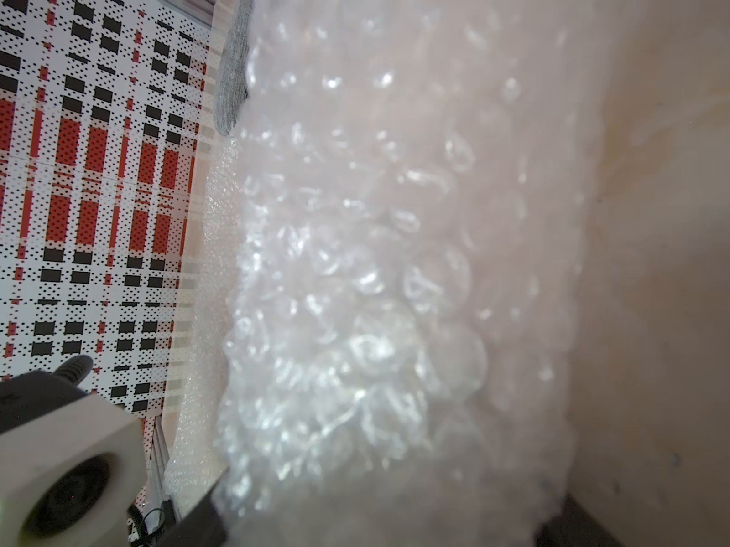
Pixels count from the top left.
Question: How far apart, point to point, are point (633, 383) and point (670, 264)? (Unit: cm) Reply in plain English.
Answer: About 2.7 centimeters, straight-line.

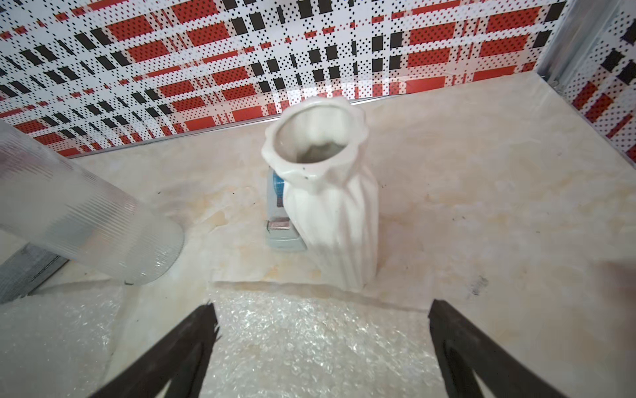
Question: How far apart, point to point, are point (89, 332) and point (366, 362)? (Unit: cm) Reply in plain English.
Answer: About 33.4 centimeters, straight-line.

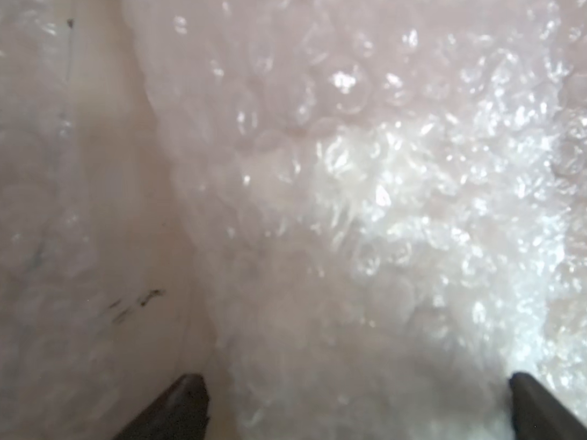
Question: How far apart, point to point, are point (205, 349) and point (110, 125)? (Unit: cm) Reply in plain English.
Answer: About 6.0 centimeters, straight-line.

